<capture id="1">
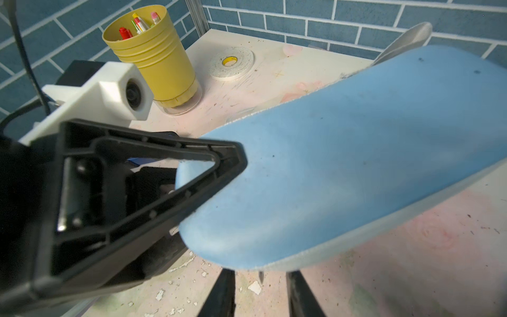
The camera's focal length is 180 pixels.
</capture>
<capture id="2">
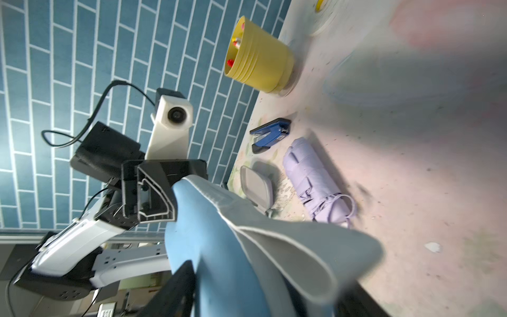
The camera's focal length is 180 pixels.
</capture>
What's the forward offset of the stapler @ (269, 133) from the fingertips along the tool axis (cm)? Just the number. 37.4
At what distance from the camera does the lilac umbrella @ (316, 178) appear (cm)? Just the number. 28.9
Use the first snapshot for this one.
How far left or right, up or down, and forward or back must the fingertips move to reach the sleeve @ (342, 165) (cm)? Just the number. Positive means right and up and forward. [4.4, 4.7, 1.9]
